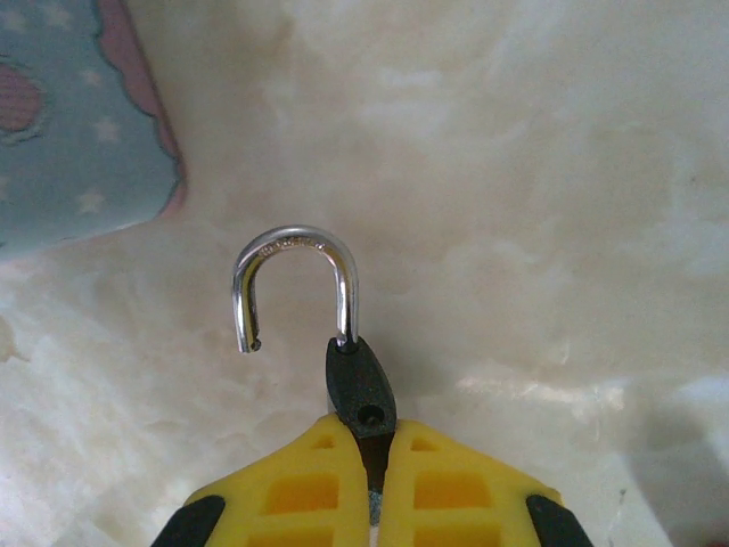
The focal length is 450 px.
Based on this photo, what's the distance between the surface at column 452, row 284 and the black padlock seen at column 360, row 393?
Options: 1.5 cm | 3.2 cm
Answer:
3.2 cm
How far back from the lens is the black padlock seen at column 360, row 393?
Options: 9.6 cm | 19.1 cm
Answer:
9.6 cm
Depth to the surface at column 666, row 295, please.
Options: 2.4 cm | 15.4 cm | 4.5 cm | 8.3 cm
Answer:
8.3 cm
What's the straight distance from the surface at column 300, row 190 over to the surface at column 215, row 282?
Options: 6.8 cm | 3.0 cm | 4.5 cm | 10.2 cm
Answer:
4.5 cm
